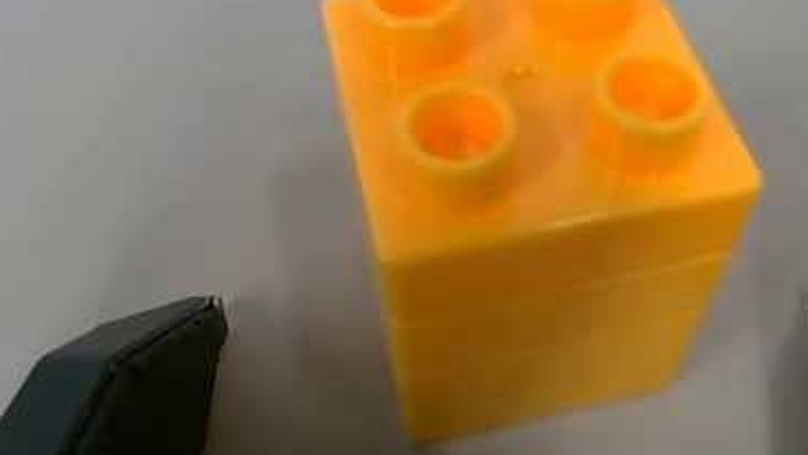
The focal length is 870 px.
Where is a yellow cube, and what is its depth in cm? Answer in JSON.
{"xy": [536, 176], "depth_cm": 7.4}
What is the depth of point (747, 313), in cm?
10.5
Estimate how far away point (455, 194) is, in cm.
7.0
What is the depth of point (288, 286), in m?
0.107
